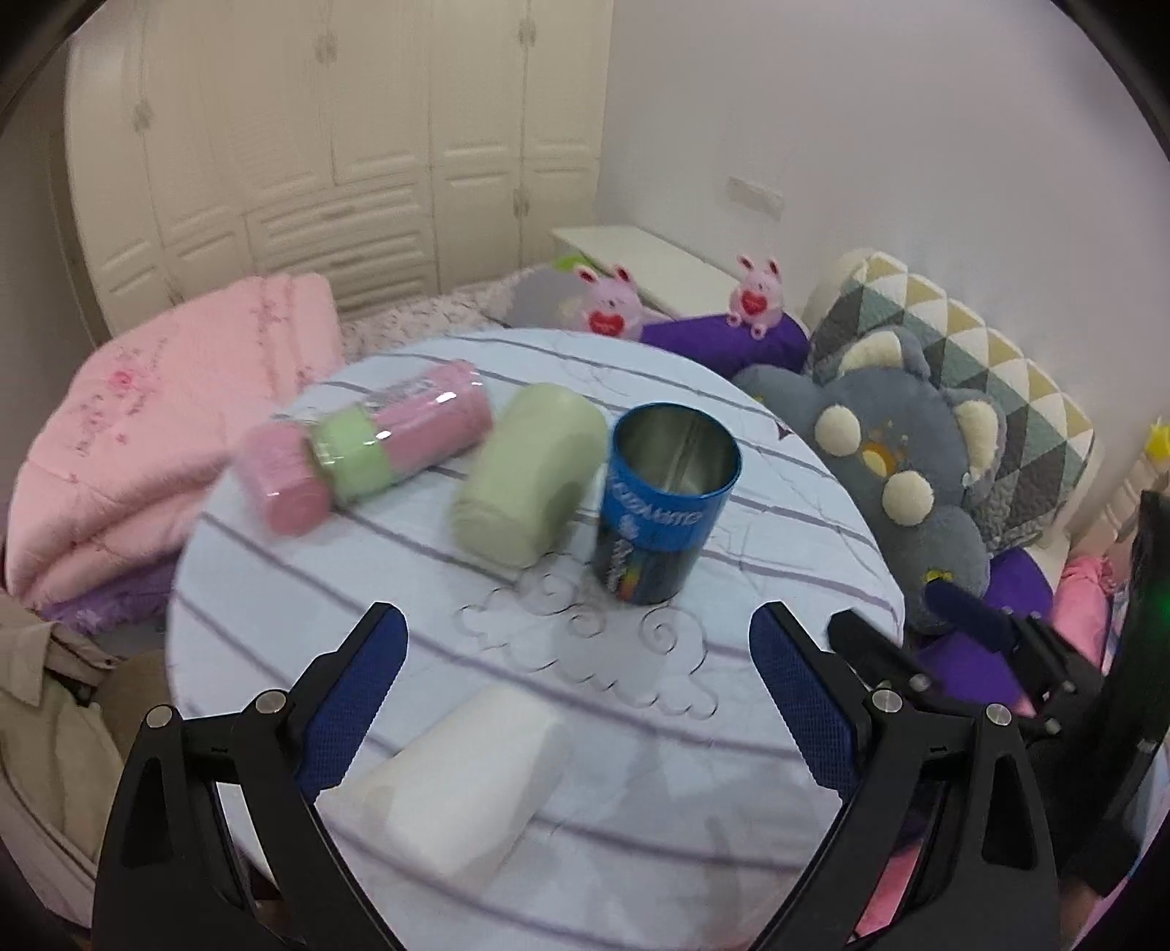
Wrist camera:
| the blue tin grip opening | 5.7 cm |
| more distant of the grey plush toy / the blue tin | The grey plush toy |
